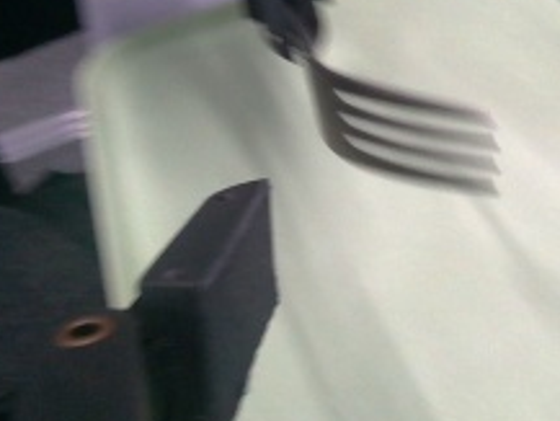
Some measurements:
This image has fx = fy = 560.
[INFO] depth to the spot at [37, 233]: 0.320 metres.
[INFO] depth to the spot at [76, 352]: 0.070 metres.
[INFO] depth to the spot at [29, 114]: 1.484 metres.
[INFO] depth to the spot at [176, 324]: 0.074 metres.
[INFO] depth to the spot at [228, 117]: 0.290 metres.
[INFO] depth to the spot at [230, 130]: 0.285 metres.
